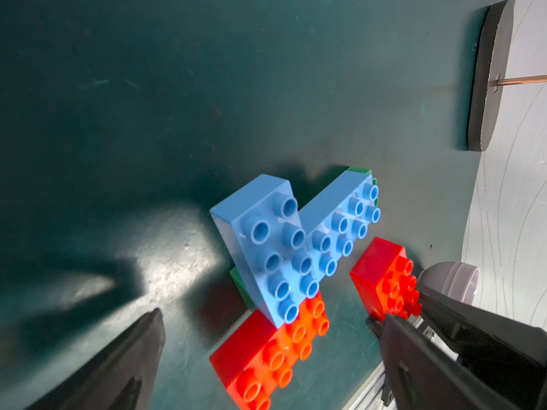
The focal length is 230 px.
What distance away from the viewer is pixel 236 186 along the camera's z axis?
12.6 cm

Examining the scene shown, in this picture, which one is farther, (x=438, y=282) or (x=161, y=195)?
(x=438, y=282)

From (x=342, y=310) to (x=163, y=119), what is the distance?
223 mm

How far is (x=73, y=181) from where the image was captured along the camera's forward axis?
0.083 meters

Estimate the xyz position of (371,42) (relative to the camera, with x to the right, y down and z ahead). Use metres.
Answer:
(0.076, -0.119, 0.176)

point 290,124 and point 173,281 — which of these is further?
point 290,124

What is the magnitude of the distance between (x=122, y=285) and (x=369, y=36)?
22.0cm

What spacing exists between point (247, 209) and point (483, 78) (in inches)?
18.20

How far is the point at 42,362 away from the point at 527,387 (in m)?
0.249

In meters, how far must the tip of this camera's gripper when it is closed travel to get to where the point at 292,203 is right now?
0.050

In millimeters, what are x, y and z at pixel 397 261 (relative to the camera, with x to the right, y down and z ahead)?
(84, 36, 156)

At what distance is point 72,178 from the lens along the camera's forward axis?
8.3 centimetres

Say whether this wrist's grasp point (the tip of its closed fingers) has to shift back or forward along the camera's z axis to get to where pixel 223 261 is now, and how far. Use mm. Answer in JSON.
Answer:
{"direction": "forward", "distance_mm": 34}

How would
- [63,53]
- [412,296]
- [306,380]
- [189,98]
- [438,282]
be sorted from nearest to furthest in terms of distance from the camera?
[63,53], [189,98], [412,296], [306,380], [438,282]

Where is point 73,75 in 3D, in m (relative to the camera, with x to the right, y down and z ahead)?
(-0.068, -0.041, 0.077)

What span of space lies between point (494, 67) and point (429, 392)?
19.16 inches

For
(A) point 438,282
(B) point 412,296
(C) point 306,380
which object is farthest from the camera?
(A) point 438,282

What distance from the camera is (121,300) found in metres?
0.102

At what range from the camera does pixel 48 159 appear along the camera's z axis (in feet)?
0.254

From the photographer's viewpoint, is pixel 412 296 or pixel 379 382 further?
pixel 379 382

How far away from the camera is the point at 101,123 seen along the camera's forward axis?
84mm

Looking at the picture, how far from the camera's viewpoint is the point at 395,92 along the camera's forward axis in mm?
214

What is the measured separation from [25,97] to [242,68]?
82mm

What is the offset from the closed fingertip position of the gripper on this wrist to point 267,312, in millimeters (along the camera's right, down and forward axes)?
(-4, -1, 14)

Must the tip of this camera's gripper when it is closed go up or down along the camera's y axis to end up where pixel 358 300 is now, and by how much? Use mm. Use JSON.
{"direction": "down", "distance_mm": 49}

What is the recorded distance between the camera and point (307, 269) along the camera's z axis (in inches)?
4.27

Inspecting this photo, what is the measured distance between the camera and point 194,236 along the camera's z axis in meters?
0.117
